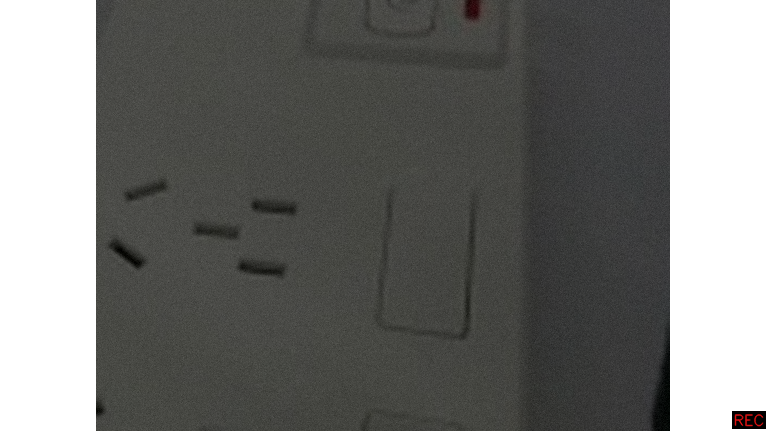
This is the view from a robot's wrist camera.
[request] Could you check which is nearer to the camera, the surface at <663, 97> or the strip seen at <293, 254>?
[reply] the strip seen at <293, 254>
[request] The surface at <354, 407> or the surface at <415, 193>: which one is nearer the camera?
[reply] the surface at <354, 407>
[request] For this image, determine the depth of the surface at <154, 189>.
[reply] 16.5 cm
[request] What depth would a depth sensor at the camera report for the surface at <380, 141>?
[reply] 17.4 cm
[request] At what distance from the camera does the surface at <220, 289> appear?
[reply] 15.4 cm
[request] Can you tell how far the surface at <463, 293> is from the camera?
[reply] 15.6 cm
